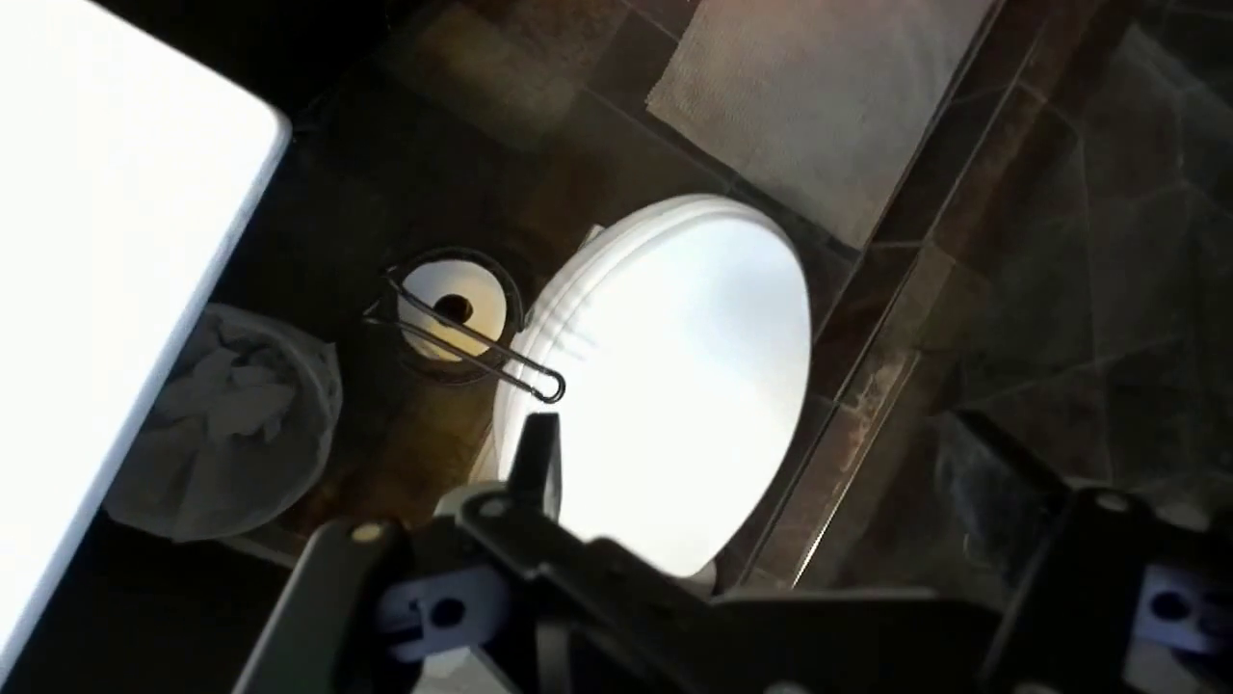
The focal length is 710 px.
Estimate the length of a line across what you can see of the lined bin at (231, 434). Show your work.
Actual size: about 27.7 cm
Edge pixels: (184, 541), (294, 328)
Size in the image = sqrt((294 - 184)^2 + (541 - 328)^2) = 240 px
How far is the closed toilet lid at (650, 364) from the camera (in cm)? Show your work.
Actual size: about 36.0 cm
Edge pixels: (535, 306), (792, 435)
Size in the image = sqrt((792 - 535)^2 + (435 - 306)^2) = 288 px
Depth = focal length * actual size / size in the image = 710 * 36.0 / 288 = 88.8 cm
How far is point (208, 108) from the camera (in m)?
0.264
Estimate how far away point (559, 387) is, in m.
0.796
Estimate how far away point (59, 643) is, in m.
0.705
